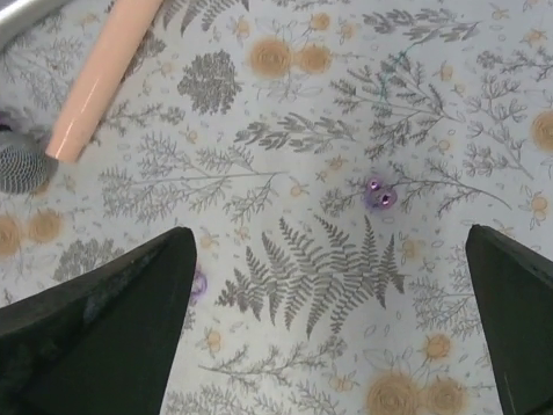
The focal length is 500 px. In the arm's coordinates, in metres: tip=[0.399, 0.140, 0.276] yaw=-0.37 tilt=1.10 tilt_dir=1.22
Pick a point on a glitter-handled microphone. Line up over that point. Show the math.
Glitter-handled microphone: at (15, 168)
Where the gripper would land: (347, 274)
Gap right in the image ≈ -0.270 m
Gap up in the image ≈ 0.085 m
Image right, in the arm's axes = (cos(yaw), sin(yaw)) = (cos(-0.37), sin(-0.37)) = (0.932, -0.362)
Image up, in the arm's axes = (-sin(yaw), cos(yaw)) = (0.362, 0.932)
Move = gap right · image right + gap up · image up = -0.270 · (0.932, -0.362) + 0.085 · (0.362, 0.932) = (-0.221, 0.177) m
Target = tip + move = (0.399, 0.140) + (-0.221, 0.177) = (0.178, 0.317) m
Length of the move = √((-0.221)² + 0.177²) = 0.283 m
Already lined up (within 0.02 m)? 0.283 ≥ 0.02, so no
